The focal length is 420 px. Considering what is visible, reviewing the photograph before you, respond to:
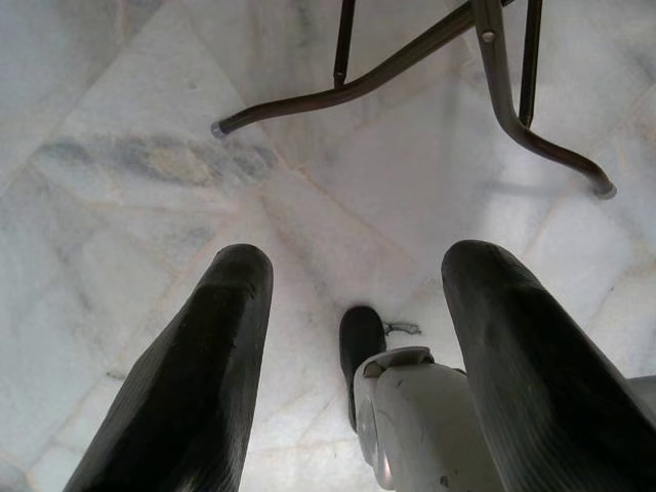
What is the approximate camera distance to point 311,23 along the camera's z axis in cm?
67.5

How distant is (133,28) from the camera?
67.5 centimetres

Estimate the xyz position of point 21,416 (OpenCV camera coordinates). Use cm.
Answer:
(-47.5, 25.8, 64.0)

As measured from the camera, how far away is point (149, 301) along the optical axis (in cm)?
64.6

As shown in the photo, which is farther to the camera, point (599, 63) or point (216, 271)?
point (599, 63)

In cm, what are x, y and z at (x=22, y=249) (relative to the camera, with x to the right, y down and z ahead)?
(-48.6, 0.2, 65.4)

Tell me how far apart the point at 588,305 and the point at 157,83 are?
772mm

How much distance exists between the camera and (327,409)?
0.633 m

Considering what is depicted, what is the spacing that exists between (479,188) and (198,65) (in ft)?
1.613

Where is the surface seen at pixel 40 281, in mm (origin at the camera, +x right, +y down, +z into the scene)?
(-455, 52, 651)

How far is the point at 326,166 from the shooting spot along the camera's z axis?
65.7 centimetres

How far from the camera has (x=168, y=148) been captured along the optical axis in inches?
26.02

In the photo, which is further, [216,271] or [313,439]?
[313,439]

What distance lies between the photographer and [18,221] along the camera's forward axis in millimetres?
657

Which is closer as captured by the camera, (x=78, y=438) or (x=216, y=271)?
(x=216, y=271)

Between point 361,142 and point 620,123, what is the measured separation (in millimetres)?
419

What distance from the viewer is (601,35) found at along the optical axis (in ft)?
2.200

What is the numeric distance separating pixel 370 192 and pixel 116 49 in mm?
474

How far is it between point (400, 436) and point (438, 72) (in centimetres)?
58.8

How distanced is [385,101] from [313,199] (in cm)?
19.5

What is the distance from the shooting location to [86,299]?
0.648m
